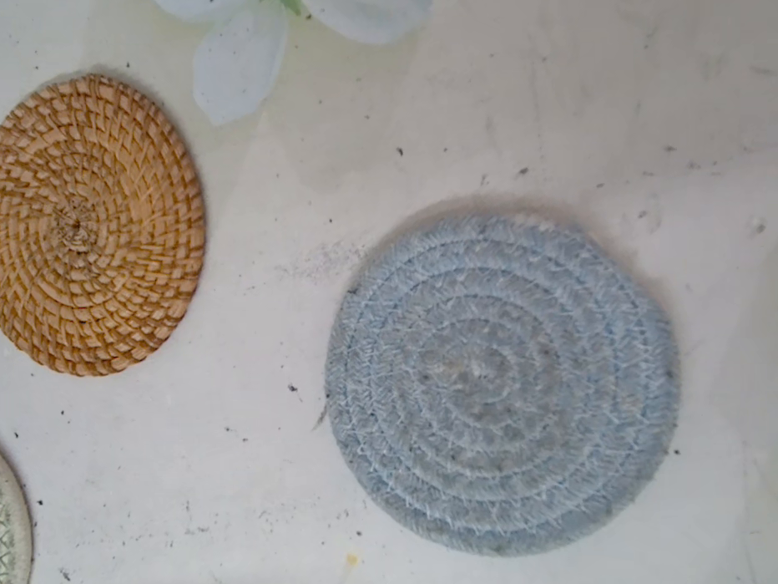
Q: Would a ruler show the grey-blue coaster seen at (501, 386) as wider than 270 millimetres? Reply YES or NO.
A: NO
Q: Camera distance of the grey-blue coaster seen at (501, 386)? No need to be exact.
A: 180 millimetres
